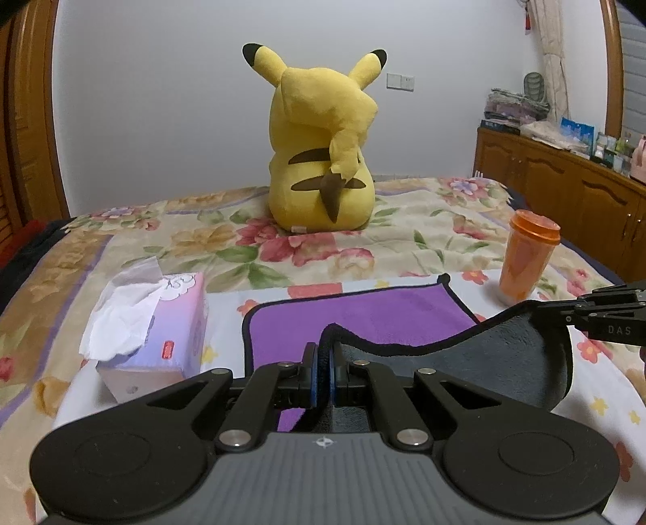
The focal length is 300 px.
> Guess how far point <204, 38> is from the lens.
101.6cm.
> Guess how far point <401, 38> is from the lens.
120.7cm.
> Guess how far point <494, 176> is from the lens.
154.3cm.
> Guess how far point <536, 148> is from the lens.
116.3cm.
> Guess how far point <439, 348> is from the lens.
20.4cm.
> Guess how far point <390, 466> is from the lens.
5.0cm.
